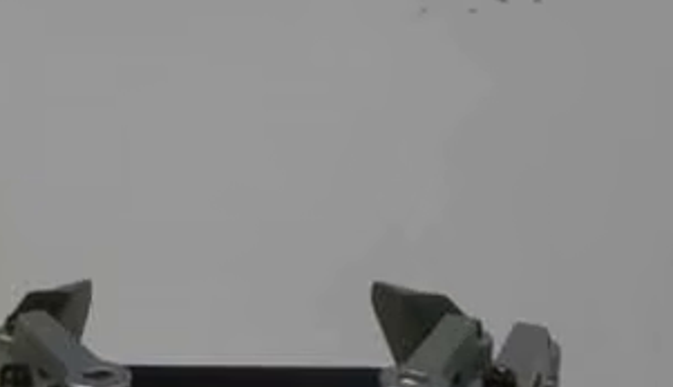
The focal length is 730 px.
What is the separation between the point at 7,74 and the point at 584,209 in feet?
1.214

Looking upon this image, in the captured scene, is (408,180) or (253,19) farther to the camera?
(253,19)

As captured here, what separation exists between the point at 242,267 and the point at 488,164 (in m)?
0.131

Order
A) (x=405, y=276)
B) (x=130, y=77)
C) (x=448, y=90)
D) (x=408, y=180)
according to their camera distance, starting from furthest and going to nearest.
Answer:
1. (x=130, y=77)
2. (x=448, y=90)
3. (x=408, y=180)
4. (x=405, y=276)

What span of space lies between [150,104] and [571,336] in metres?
0.263

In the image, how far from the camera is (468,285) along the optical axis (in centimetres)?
32.8

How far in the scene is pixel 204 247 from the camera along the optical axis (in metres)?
0.354

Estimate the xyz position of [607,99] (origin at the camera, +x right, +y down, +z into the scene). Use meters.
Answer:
(0.136, -0.049, 0.402)

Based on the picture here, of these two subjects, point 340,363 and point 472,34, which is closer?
point 340,363

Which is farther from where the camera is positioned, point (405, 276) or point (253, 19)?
point (253, 19)

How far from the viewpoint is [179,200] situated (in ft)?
1.239

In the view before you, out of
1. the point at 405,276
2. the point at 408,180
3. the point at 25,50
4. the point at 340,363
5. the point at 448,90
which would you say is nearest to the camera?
the point at 340,363

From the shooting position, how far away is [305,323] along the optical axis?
0.320 metres

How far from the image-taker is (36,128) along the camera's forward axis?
43.3 centimetres

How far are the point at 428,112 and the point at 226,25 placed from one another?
0.163m

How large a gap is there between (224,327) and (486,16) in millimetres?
261

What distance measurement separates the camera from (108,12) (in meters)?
0.522

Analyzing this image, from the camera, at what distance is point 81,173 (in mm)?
400

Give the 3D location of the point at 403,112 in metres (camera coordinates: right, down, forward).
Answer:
(0.035, -0.044, 0.410)

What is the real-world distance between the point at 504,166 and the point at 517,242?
0.047 metres

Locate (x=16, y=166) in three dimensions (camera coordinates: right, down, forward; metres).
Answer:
(-0.188, -0.015, 0.408)

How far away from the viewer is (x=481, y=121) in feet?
1.307

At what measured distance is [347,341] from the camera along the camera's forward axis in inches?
12.33
